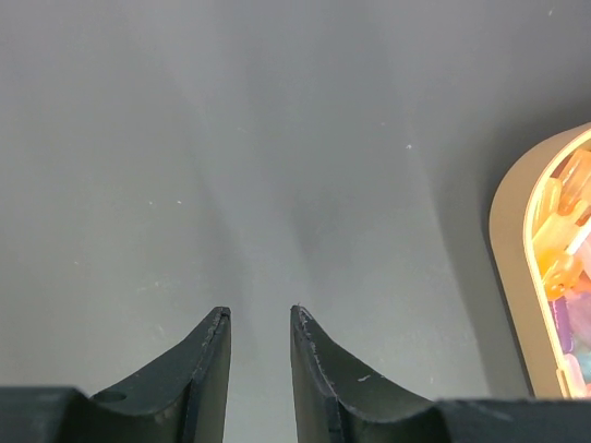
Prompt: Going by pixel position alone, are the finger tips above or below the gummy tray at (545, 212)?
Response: below

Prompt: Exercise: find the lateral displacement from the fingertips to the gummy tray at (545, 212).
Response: 4.4 in right

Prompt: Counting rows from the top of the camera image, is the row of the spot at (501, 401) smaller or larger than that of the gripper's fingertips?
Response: larger

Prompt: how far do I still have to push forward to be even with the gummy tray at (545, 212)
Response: 1.6 in

